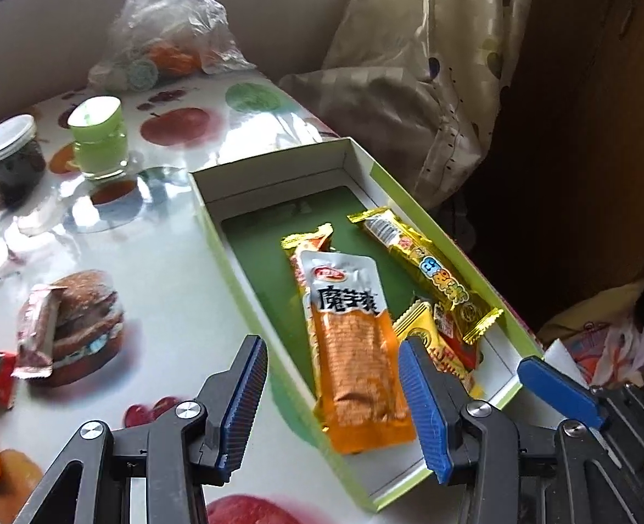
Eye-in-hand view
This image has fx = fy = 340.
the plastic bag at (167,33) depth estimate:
33 centimeters
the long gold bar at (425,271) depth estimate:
22 centimeters
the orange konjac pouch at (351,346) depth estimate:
18 centimeters
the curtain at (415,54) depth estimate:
56 centimeters
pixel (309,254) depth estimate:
21 centimeters
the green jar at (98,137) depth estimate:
23 centimeters
